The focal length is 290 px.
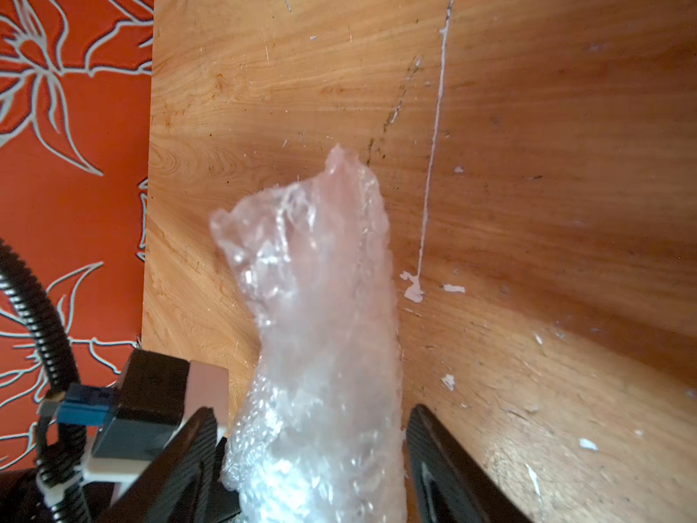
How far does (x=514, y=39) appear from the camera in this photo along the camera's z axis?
12.9cm

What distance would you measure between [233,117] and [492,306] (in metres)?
0.282

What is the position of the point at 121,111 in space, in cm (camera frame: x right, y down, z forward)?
(-42.0, -25.9, 49.0)

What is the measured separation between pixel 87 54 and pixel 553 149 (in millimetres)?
669

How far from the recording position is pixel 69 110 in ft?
1.444

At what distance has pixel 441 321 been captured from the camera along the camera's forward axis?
0.155 meters

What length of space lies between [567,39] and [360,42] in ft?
0.353

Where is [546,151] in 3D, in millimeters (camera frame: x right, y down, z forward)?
(76, -40, 125)

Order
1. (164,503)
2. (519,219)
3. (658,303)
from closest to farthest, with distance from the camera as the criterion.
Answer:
(164,503)
(658,303)
(519,219)

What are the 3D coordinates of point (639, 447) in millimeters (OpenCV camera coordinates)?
(97, 58, 112)

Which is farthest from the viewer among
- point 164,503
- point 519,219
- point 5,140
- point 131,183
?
point 131,183

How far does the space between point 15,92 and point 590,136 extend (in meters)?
0.695

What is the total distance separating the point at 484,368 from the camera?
14.3cm

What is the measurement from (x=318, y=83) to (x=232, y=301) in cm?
21.7

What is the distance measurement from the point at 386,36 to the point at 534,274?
0.140m

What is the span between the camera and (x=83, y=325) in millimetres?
552

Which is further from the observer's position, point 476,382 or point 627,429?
point 476,382

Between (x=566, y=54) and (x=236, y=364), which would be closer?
(x=566, y=54)

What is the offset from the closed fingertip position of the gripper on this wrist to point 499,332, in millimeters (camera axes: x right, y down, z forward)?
(76, -20, 43)

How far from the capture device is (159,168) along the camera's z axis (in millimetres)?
466

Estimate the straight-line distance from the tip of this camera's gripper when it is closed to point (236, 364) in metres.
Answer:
0.246

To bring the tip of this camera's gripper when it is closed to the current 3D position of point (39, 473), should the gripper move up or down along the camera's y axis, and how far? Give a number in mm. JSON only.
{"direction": "down", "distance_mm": 58}

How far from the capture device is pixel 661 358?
0.355 feet

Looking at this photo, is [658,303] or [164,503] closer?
[164,503]

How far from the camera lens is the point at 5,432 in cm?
50.9

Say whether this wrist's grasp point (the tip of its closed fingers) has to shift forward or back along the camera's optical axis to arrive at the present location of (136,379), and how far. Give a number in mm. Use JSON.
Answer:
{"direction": "forward", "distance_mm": 28}

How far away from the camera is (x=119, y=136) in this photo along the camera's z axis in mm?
498
